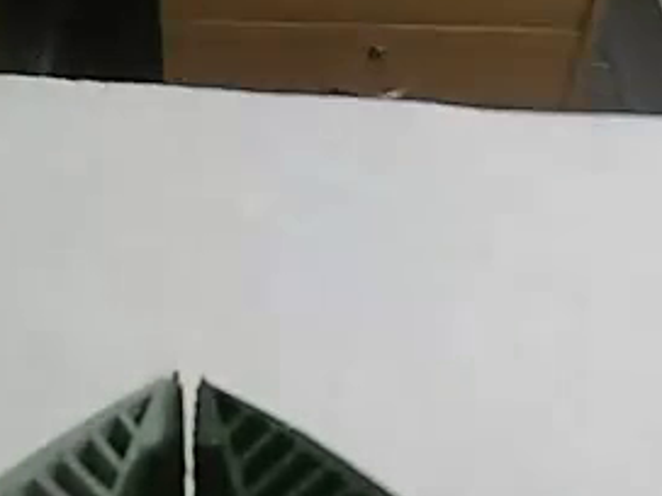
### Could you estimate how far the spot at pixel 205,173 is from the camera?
55.2 centimeters

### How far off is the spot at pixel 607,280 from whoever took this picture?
51.9 centimeters

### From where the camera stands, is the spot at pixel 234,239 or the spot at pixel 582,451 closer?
The spot at pixel 582,451

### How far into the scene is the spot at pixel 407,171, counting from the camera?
56.2 centimeters

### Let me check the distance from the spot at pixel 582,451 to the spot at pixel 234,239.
18.1 centimeters

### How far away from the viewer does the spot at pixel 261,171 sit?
55.6 centimeters

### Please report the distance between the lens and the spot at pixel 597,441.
45.6 centimeters

